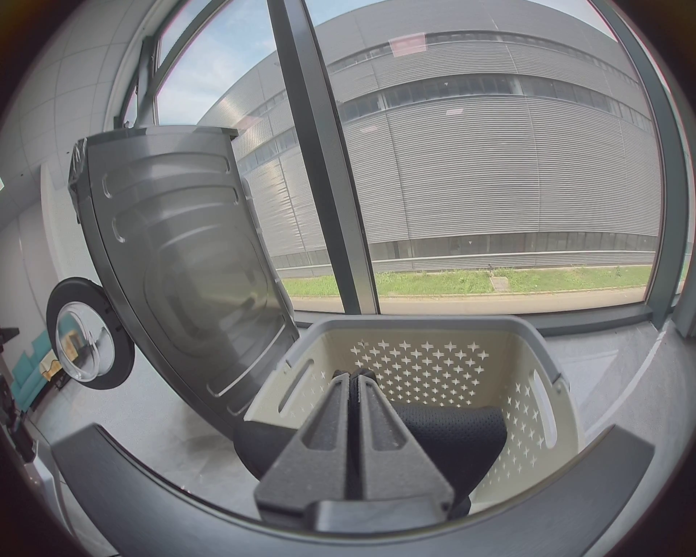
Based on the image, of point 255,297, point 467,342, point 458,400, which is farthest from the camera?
point 255,297

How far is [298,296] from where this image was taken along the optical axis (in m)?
0.954

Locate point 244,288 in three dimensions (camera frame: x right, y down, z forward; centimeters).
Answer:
(-26.2, 2.8, 44.3)

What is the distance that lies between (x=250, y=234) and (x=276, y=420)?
430 millimetres

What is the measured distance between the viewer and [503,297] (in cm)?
58.6

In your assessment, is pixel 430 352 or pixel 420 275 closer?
pixel 430 352

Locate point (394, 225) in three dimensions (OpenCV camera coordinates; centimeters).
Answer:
(16.0, -17.9, 62.6)

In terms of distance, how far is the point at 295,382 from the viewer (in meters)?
0.290

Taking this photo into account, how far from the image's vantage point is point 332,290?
0.841 meters

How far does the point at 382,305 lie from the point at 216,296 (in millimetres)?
621

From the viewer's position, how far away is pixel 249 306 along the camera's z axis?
45.3 centimetres

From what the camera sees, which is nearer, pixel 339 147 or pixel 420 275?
pixel 339 147

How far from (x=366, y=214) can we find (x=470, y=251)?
1.250ft

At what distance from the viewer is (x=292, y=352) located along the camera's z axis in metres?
0.296

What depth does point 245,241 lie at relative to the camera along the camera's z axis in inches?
17.67

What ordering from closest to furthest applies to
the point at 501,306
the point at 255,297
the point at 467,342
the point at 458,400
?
the point at 467,342 < the point at 458,400 < the point at 255,297 < the point at 501,306

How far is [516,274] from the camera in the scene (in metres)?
0.532

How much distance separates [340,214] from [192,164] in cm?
40.8

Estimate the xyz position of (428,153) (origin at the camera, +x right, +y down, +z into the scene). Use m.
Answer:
(0.238, -0.367, 0.471)

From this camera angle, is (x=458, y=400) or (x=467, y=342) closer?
(x=467, y=342)

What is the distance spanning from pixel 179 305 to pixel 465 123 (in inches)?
32.76

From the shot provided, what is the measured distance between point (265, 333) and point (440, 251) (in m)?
0.616

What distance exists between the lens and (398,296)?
2.496 feet
